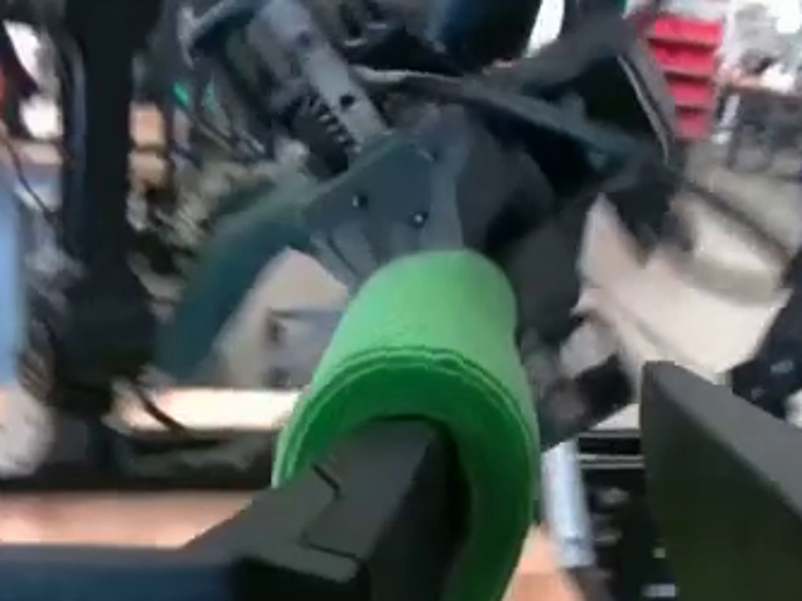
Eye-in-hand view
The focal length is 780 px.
the green roll at x=423, y=364 L/R = left
